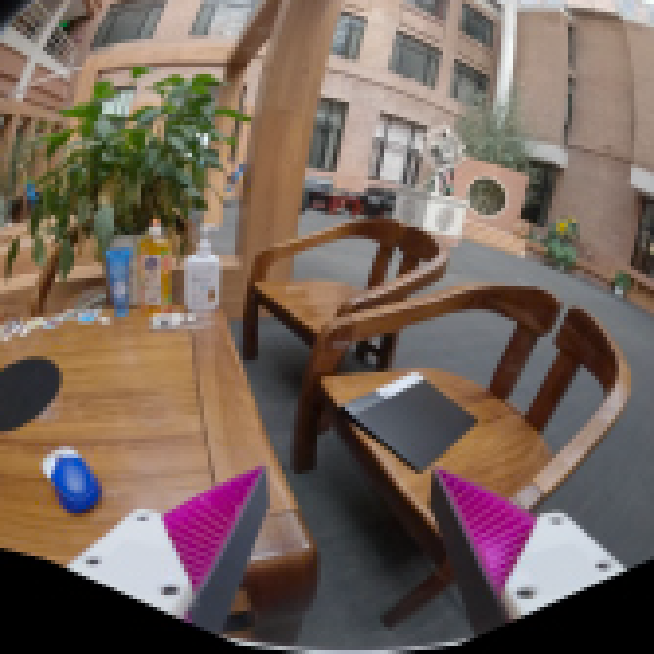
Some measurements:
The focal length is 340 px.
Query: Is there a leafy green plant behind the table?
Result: Yes, a leafy green plant is behind the table.
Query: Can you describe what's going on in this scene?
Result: A gripper with magenta ribbed pads is positioned near a wooden table and two wooden armchairs in a courtyard-like space. Bottles, a tube, a blue and white mouse-like object and a black round mat sit on the table, and a dark flat item rests on the nearer chair. A leafy plant stands behind the table, with tan and pinkish buildings in the background.
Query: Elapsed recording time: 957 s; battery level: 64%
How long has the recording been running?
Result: The recording has been running for 957 s.
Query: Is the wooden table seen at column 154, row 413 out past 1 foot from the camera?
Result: Yes.
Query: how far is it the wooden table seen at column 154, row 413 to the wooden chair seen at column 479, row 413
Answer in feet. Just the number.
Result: 2.5
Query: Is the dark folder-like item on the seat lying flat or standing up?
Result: It is lying flat on the seat.
